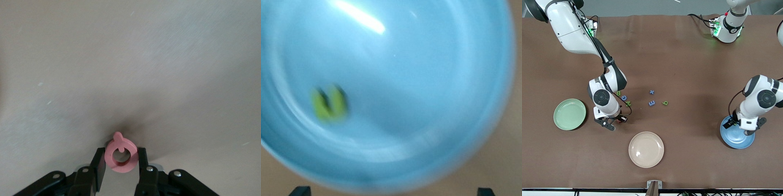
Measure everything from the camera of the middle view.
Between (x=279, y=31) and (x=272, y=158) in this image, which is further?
(x=272, y=158)

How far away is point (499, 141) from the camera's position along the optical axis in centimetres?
22.3

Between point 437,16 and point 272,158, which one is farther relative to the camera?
point 272,158

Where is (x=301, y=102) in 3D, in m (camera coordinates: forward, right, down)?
(0.224, -0.069, 0.004)

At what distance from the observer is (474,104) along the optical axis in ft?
0.677

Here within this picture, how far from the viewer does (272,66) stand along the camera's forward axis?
0.219 meters

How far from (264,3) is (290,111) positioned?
81mm

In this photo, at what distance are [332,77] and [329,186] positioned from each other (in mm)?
92

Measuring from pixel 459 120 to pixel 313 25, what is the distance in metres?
0.131

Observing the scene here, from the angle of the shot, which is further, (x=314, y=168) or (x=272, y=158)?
(x=272, y=158)

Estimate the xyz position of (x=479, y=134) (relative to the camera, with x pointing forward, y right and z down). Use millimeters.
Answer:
(223, 71, 29)

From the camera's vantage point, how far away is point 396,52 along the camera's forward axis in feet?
0.702

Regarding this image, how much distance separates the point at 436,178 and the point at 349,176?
0.071 meters

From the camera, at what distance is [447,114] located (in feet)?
0.703

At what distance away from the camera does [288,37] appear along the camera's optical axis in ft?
0.713

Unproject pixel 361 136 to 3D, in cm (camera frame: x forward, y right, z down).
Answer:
(22.4, -2.3, 3.1)

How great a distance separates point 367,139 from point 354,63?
6.0 centimetres

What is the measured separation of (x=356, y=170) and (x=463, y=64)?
0.114 meters

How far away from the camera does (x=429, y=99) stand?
8.52 inches

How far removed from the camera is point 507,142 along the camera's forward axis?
0.730 ft

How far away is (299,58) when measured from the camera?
220 millimetres
